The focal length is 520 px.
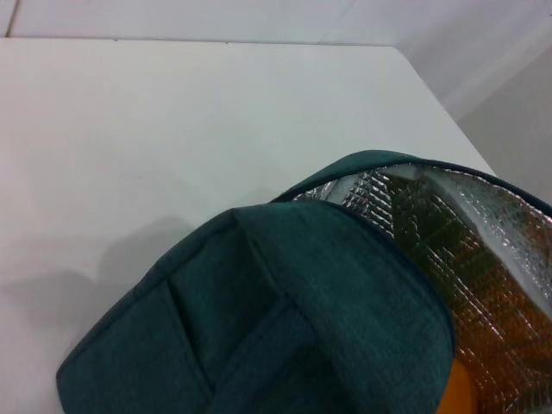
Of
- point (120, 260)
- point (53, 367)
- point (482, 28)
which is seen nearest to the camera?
point (53, 367)

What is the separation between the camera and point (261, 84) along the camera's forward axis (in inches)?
21.53

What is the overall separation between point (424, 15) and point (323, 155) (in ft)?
1.18

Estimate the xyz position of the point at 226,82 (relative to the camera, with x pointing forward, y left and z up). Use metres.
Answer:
(0.512, 0.043, 0.124)

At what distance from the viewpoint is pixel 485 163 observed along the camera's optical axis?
2.588 ft

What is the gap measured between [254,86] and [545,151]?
1.27 metres

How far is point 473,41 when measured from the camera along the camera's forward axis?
1.01m

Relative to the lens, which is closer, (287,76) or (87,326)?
(87,326)

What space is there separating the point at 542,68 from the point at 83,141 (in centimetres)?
143.5

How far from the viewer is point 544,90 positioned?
147.4 centimetres

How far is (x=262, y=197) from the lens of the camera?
0.46m

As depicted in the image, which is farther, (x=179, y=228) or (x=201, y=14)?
(x=201, y=14)

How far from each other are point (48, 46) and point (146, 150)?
10.7 cm

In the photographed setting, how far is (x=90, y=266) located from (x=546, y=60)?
1.48m

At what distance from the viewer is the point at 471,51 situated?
1058 millimetres

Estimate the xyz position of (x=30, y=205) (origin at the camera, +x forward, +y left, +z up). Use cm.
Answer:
(32.6, 14.7, 0.2)

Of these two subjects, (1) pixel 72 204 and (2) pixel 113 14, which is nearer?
(1) pixel 72 204

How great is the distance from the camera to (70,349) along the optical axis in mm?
293

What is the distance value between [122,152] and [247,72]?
0.20 meters

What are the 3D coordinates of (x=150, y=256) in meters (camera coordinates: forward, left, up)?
(0.356, 0.081, -0.032)

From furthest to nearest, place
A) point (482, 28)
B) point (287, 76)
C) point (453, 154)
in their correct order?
1. point (482, 28)
2. point (453, 154)
3. point (287, 76)

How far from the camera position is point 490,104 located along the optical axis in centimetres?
156.7

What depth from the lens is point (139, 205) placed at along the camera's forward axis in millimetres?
374
